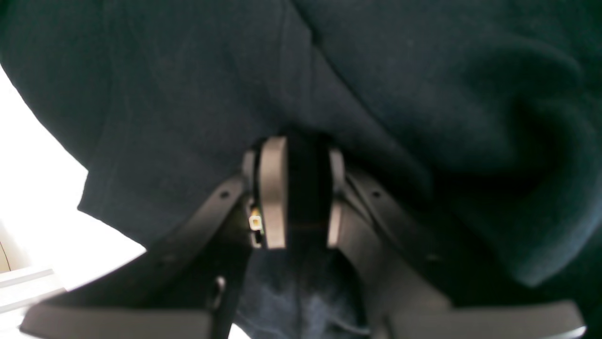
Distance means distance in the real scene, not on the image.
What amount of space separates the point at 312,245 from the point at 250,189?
1.67 inches

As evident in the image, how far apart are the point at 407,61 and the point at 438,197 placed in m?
0.051

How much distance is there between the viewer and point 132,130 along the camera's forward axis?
13.7cm

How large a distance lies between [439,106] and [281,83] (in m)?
0.059

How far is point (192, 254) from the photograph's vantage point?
6.0 cm

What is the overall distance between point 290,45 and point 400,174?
66 millimetres

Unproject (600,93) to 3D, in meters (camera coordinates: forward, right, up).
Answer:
(0.077, 0.091, 0.023)

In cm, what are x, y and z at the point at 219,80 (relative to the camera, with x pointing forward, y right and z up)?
(11.8, -3.7, 4.1)

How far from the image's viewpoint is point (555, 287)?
0.087 meters

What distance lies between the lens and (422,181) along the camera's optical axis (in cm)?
9.7

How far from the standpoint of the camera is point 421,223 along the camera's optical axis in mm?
69

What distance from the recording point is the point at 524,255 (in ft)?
0.265

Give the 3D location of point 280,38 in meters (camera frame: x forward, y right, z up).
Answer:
(0.103, -0.009, 0.053)

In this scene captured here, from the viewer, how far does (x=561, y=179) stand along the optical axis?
3.05 inches

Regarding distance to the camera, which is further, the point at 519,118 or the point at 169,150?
the point at 169,150

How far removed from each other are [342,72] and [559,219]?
85mm

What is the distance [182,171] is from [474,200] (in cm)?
12.9

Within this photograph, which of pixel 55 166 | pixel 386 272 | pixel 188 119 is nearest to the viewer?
pixel 386 272

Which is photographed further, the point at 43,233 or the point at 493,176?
the point at 43,233

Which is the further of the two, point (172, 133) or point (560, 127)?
point (172, 133)

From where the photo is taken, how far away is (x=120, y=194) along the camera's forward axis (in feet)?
0.464

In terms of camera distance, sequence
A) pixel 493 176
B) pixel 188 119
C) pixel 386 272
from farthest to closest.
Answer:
pixel 188 119, pixel 493 176, pixel 386 272

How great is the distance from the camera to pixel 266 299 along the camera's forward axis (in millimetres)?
121
